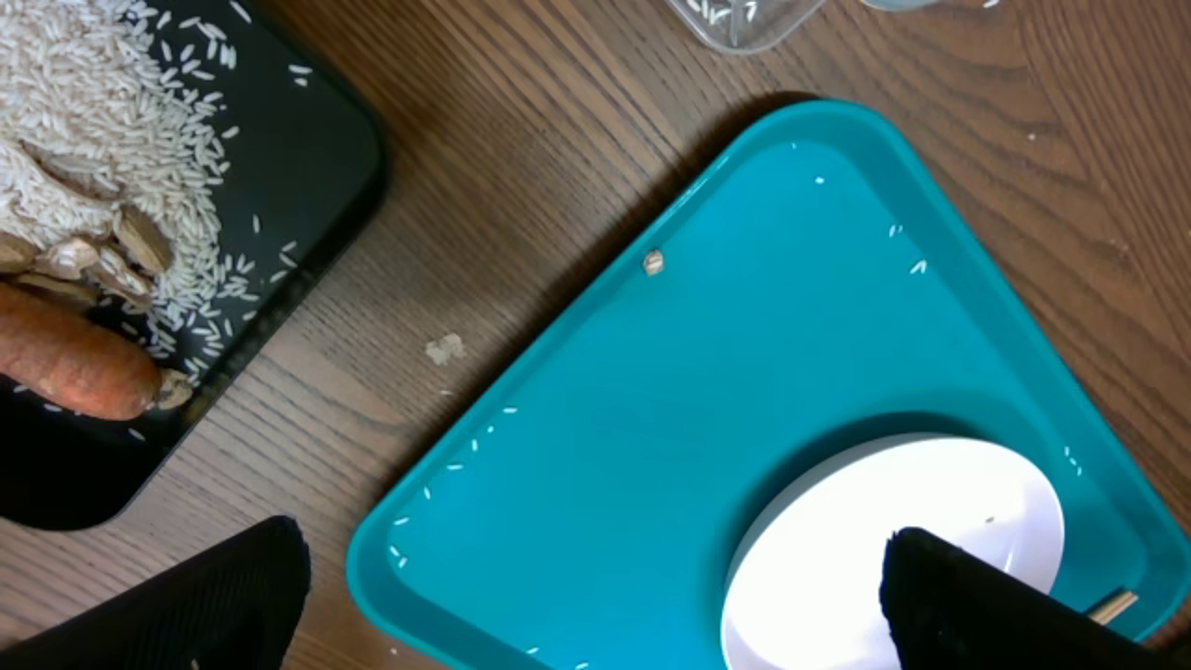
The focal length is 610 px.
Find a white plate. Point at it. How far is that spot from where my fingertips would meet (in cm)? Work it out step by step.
Where the fingertips would meet: at (591, 551), depth ≈ 9.5 cm
White plate: at (957, 486), depth ≈ 31.1 cm
Ahead = object depth − fingertip depth = 31.1 − 9.5 = 21.6 cm
Right of the fingertips ≈ 18.8 cm
Down from the fingertips ≈ 4.4 cm
Straight-line distance = √(ahead² + right² + down²) = √(21.6² + 18.8² + 4.4²) = 29.0 cm
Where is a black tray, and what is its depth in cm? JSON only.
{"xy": [307, 177], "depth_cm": 21.2}
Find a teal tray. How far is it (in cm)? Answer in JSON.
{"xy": [829, 328], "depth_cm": 26.8}
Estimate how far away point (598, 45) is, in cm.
21.4
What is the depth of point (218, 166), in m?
0.205
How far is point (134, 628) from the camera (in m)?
0.061
